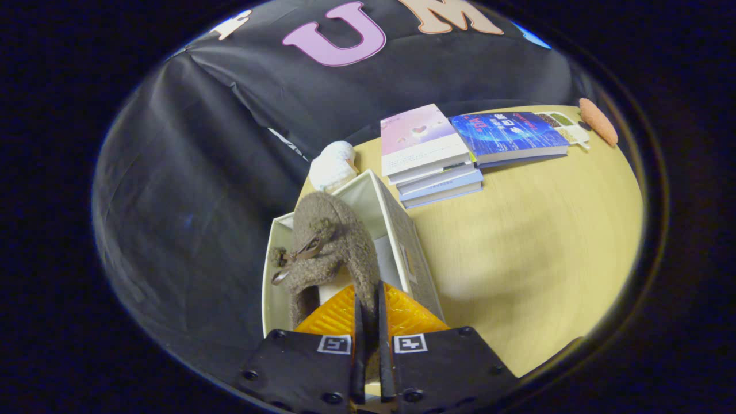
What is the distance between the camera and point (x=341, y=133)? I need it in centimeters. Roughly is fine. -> 73cm
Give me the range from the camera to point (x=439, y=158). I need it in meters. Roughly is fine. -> 0.29m
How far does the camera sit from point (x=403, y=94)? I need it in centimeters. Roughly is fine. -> 55cm
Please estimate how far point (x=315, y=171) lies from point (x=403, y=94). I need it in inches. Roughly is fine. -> 18in
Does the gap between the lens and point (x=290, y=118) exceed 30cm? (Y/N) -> Y
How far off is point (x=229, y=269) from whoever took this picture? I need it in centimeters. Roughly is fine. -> 48cm
